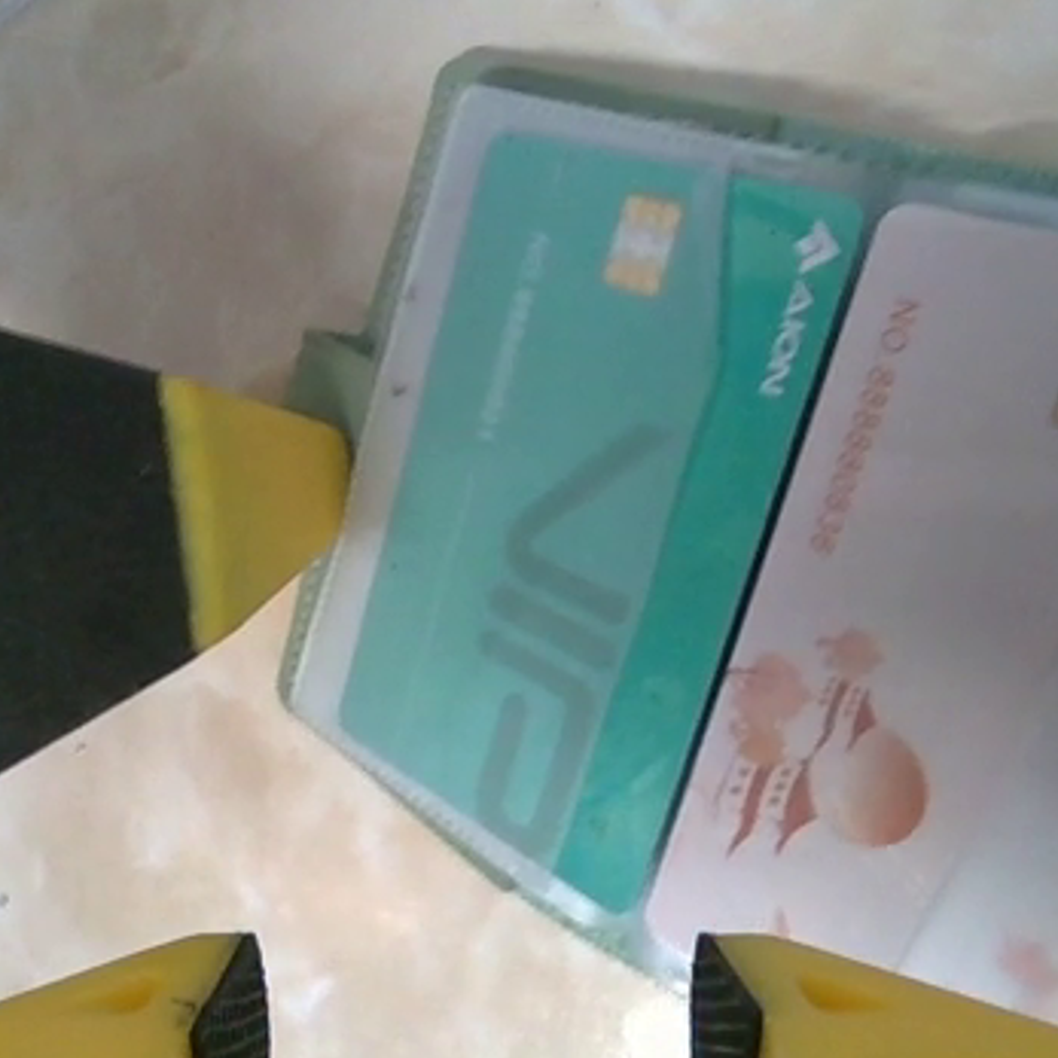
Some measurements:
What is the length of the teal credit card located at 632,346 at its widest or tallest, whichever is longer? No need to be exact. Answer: ~9 cm.
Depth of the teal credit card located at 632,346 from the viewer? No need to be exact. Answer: ~14 cm.
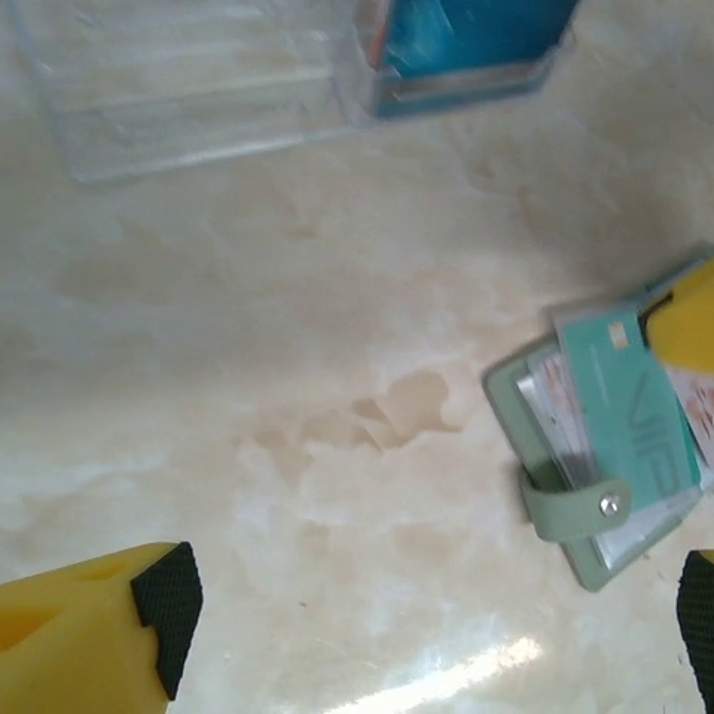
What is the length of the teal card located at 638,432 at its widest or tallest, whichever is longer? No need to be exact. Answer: ~9 cm.
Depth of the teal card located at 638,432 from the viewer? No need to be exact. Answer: ~26 cm.
